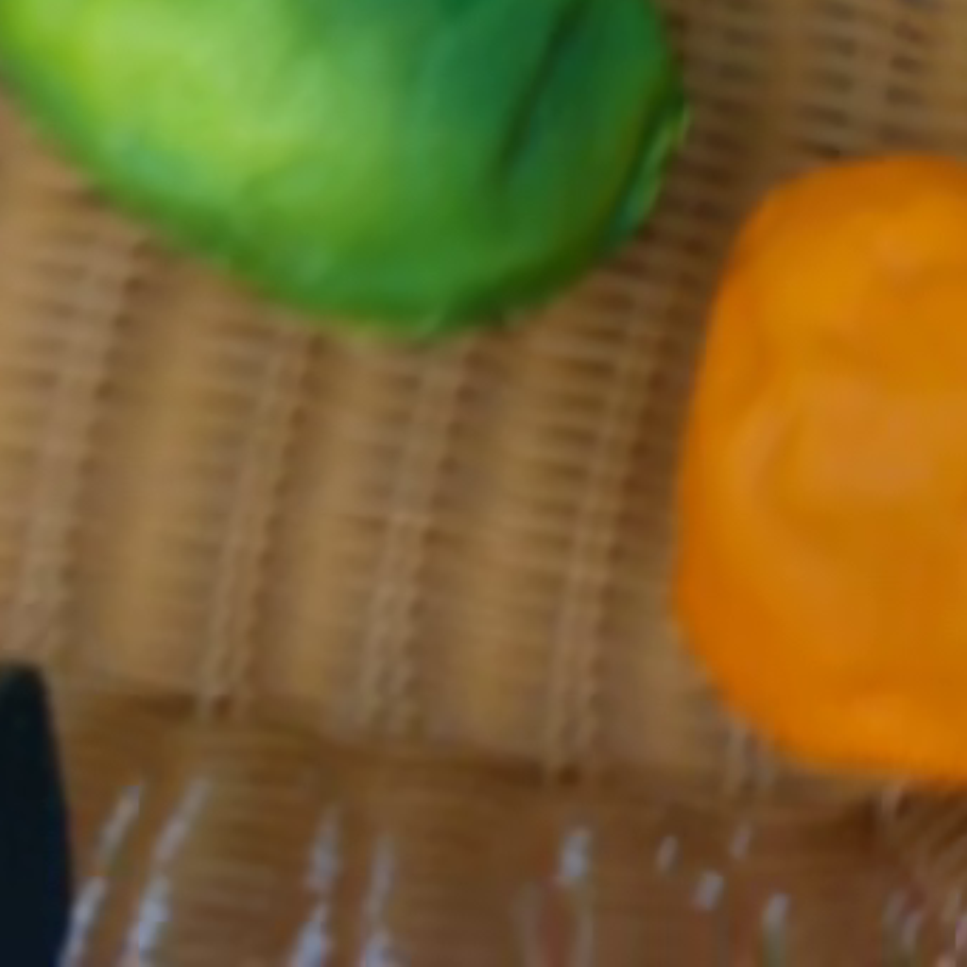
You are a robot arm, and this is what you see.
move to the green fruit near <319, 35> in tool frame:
2 in to the left, 1 in up and 3 in forward
